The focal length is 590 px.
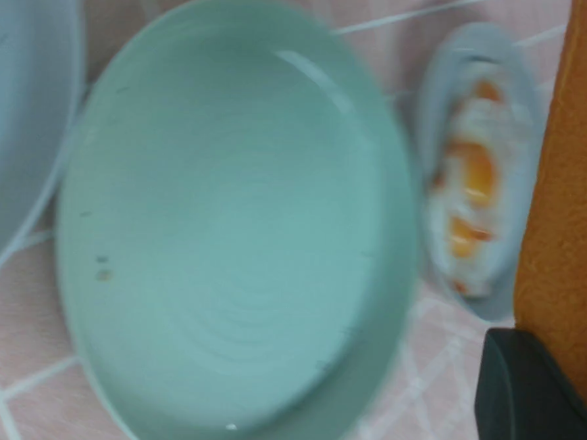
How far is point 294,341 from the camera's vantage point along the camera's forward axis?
269 mm

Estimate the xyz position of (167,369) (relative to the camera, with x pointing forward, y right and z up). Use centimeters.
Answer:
(21.9, -4.6, -5.5)

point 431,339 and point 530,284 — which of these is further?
point 431,339

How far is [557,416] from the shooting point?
0.085 metres

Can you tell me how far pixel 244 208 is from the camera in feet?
0.819

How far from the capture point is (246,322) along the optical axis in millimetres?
249

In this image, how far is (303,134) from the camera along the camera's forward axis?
0.276 m

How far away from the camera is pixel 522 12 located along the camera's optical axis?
47.6 centimetres

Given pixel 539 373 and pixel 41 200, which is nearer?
pixel 539 373

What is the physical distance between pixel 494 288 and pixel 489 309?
2.6 centimetres

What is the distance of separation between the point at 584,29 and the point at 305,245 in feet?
0.598

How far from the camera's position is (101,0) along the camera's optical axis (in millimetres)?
209

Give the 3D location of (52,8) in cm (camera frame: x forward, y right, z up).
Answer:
(18.0, -7.1, 6.2)

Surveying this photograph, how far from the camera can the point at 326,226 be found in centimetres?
28.7

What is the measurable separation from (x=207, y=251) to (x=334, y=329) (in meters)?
0.087

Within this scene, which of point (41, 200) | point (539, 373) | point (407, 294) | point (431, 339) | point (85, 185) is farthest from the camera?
point (431, 339)

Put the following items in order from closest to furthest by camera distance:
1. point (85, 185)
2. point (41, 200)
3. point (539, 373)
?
point (539, 373) < point (41, 200) < point (85, 185)

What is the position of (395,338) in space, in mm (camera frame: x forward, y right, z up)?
(297, 51, -60)

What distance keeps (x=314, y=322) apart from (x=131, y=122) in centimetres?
12.7

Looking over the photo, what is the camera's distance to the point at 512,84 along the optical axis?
425 millimetres

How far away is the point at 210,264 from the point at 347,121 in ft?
0.344

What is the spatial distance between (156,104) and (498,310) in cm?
27.0

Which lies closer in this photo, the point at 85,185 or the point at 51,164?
the point at 51,164
